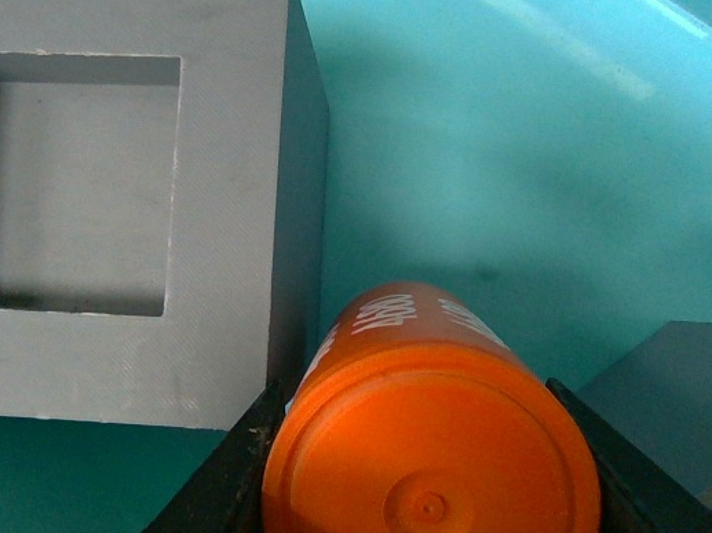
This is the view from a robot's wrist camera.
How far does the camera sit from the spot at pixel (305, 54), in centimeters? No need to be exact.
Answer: The camera is 13 centimeters from the spot at pixel (305, 54).
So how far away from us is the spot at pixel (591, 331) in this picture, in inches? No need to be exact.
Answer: Its depth is about 7 inches.
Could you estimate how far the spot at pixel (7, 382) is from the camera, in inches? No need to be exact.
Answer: Around 4 inches.
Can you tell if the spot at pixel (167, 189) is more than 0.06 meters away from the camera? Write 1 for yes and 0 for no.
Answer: 1
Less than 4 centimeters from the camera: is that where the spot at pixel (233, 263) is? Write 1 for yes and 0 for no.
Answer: 0
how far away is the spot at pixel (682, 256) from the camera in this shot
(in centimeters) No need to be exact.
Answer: Roughly 18 centimeters.
